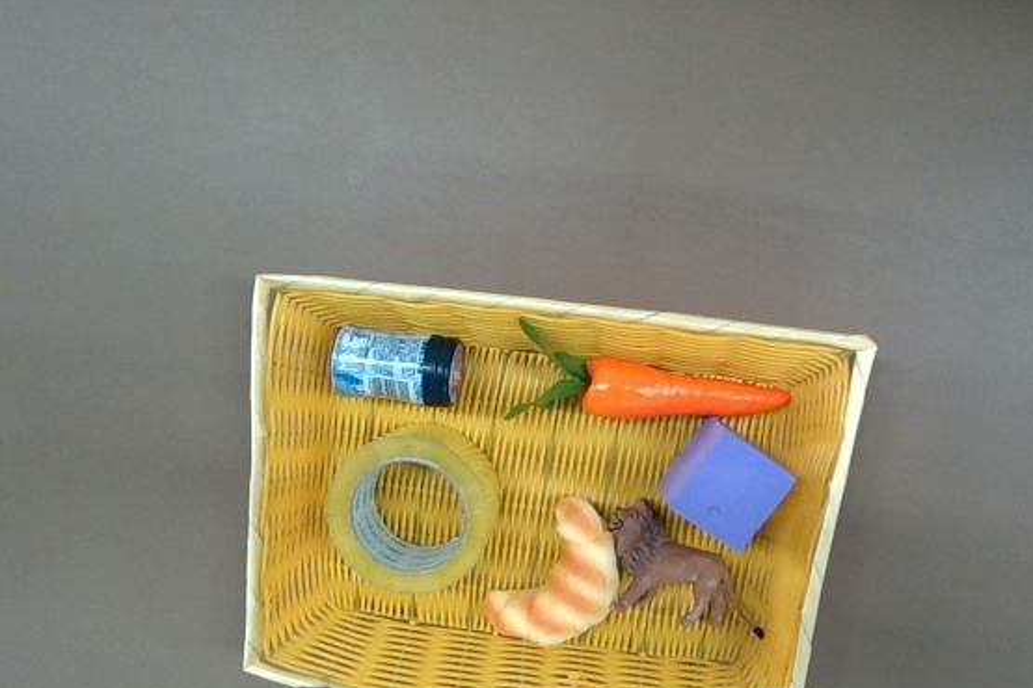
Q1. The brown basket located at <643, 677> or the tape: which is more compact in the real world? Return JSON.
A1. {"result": "tape"}

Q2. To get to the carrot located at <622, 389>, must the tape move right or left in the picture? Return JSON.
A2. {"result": "right"}

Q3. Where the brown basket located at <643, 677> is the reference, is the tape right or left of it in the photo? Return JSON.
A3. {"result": "left"}

